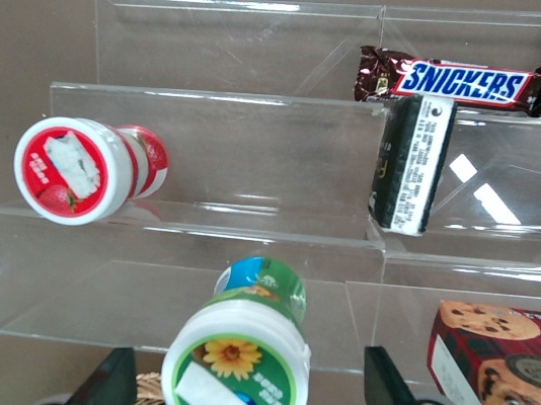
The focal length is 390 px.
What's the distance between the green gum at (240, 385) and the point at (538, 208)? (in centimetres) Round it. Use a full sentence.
The real-world distance between the green gum at (240, 385) and the point at (538, 208) is approximately 31 centimetres.
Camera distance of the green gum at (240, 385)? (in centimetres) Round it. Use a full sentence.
Seen from the camera, the green gum at (240, 385) lies at a depth of 14 centimetres.
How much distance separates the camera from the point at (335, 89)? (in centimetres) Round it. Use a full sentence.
The camera sees the point at (335, 89) at a depth of 34 centimetres.
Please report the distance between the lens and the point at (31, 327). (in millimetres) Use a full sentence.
Relative to the camera, the point at (31, 327) sits at a depth of 235 millimetres.
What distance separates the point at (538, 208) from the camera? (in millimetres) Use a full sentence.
Relative to the camera, the point at (538, 208) sits at a depth of 324 millimetres.
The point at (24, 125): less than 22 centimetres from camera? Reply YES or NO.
NO
